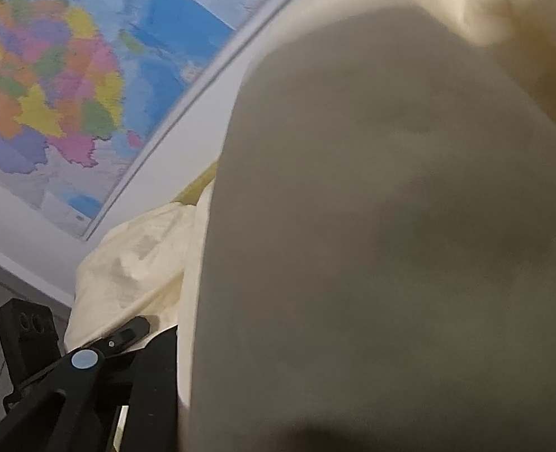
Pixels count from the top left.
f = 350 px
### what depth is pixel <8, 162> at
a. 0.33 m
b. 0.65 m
b. 0.65 m

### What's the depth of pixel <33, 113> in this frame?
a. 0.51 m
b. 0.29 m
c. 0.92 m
a. 0.51 m

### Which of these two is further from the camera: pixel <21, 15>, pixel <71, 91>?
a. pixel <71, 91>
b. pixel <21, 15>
a. pixel <71, 91>

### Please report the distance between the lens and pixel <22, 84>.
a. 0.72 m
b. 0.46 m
b. 0.46 m

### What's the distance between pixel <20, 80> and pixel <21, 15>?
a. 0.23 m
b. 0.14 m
b. 0.14 m

